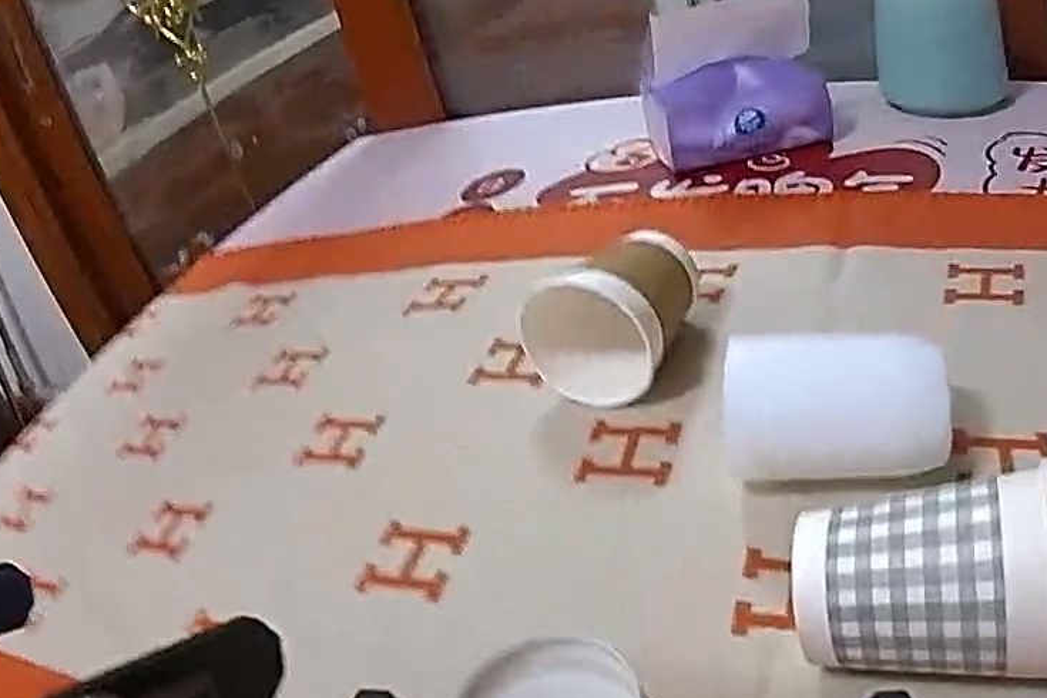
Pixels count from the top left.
If the gripper always grabs whichever remaining object is closest to the camera, would it grab the purple tissue pack later than the grey checked cup at column 929, row 579?
yes
If I poke the grey checked cup at column 929, row 579 on its right side, will it slide toward the centre of the photo?
yes
If this photo were printed on thin paper and viewed from the back against a light, which side would the purple tissue pack be on, left or right?
left
Should a gripper that must stay clear of the white cup at column 836, row 409 avoid moving left from the brown paper cup at column 608, row 339, as seen by the camera?
no
If this image were rotated a full 360 degrees, on which side of the brown paper cup at column 608, row 339 would the grey checked cup at column 929, row 579 be, left or right?
right
After a 90-degree counterclockwise rotation of the image, is the purple tissue pack positioned below or above the teal canister?
below
